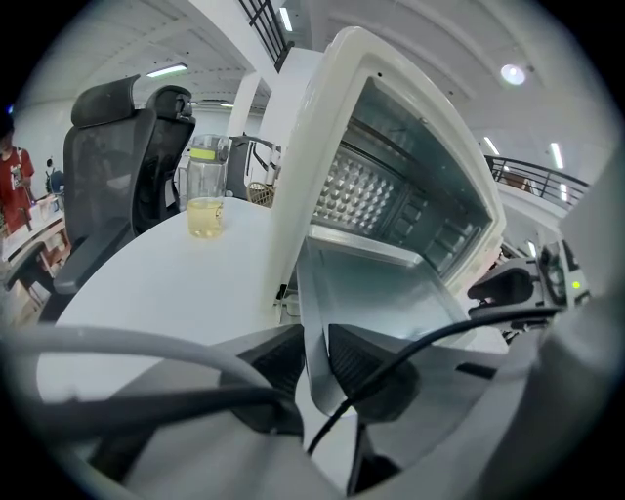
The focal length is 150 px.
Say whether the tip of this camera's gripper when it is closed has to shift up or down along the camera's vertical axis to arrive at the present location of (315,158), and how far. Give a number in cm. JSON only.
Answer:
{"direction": "up", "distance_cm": 10.6}

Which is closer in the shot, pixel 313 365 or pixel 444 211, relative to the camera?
pixel 313 365

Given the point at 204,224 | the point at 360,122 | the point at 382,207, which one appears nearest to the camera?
the point at 360,122

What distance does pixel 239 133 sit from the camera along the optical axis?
209.2cm

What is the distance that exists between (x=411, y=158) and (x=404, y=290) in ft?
0.59

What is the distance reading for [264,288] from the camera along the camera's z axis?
139 millimetres

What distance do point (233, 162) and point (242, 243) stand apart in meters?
2.60

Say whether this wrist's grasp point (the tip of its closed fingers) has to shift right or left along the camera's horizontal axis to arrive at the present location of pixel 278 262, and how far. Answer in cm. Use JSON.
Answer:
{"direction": "left", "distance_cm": 3.7}

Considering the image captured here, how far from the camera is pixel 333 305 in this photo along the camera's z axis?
14.2 cm

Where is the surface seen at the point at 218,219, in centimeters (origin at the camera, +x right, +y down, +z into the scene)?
(-17.7, -5.7, 23.7)

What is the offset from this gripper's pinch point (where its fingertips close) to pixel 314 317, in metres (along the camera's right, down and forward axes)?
(-0.008, 0.002, 0.004)

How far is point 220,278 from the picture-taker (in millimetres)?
178

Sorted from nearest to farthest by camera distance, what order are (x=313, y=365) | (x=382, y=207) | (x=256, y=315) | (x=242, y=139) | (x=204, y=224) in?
1. (x=313, y=365)
2. (x=256, y=315)
3. (x=204, y=224)
4. (x=382, y=207)
5. (x=242, y=139)

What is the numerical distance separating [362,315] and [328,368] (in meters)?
0.07

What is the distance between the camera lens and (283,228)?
3.88 inches

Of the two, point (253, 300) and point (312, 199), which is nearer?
point (312, 199)

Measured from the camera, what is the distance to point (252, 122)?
3108 millimetres

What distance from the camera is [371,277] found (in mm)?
186

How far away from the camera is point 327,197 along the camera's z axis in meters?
0.35

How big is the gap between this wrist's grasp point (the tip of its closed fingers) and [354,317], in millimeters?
47

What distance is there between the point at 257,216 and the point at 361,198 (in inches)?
11.24

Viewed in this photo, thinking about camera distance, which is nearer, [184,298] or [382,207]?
[184,298]

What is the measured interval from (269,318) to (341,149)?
0.34m

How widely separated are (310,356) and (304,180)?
0.12 m

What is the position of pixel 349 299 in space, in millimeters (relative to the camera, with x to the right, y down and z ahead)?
(37, 53, 151)

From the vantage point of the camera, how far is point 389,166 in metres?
0.27

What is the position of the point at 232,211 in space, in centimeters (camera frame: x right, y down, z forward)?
(-22.3, -10.7, 36.2)
